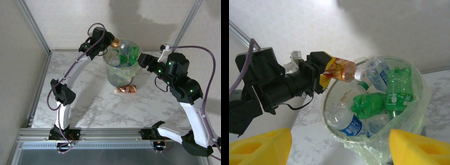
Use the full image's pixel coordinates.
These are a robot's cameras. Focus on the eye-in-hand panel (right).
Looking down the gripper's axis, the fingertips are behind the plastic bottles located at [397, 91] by 20.9 cm.
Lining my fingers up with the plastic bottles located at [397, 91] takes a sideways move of 13.0 cm right.
